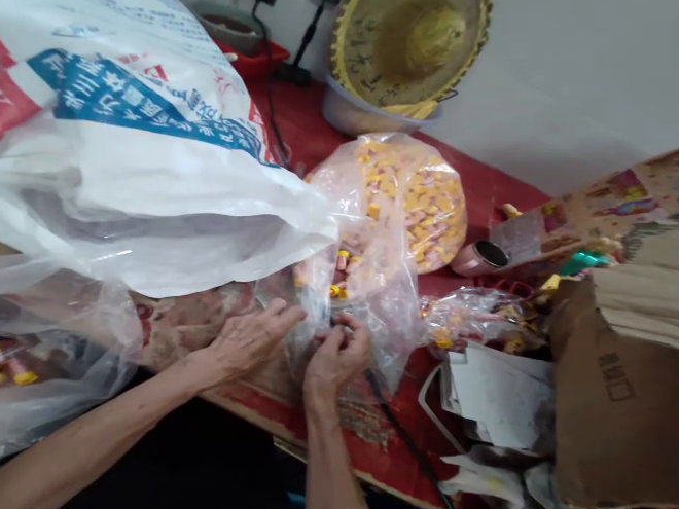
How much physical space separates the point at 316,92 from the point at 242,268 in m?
0.886

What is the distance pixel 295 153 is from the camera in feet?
2.485

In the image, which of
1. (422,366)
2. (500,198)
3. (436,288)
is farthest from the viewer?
(500,198)

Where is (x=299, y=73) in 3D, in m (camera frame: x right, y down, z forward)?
(-0.135, -0.765, 1.038)

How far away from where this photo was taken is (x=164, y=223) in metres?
0.466

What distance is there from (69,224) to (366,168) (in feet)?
1.829

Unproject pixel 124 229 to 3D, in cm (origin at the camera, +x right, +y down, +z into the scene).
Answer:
(-31.5, -5.1, 41.5)

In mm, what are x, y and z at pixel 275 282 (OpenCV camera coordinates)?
(-103, 58, 502)

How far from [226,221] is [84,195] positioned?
250mm

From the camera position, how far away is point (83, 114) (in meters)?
0.264

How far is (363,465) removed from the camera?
16.39 inches

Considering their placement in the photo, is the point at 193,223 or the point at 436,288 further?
the point at 436,288

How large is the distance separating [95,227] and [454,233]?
25.46 inches

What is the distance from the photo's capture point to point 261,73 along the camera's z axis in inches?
31.99

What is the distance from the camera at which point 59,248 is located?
288mm

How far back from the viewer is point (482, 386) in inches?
19.93

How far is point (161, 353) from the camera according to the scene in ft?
1.184

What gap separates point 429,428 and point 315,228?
0.408m

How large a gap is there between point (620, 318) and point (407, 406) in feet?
1.144

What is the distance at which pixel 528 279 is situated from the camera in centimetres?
79.2

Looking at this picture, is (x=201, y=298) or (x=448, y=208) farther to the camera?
(x=448, y=208)

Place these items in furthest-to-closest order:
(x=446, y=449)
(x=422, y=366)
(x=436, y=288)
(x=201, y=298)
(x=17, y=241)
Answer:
(x=436, y=288) > (x=422, y=366) > (x=446, y=449) > (x=201, y=298) > (x=17, y=241)

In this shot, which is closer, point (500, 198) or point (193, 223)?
point (193, 223)
